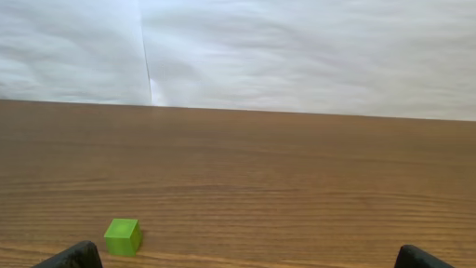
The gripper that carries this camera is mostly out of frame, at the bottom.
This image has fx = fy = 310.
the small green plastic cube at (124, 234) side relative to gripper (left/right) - left
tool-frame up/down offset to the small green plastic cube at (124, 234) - down: 127 mm
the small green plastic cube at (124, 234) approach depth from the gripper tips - 157 mm
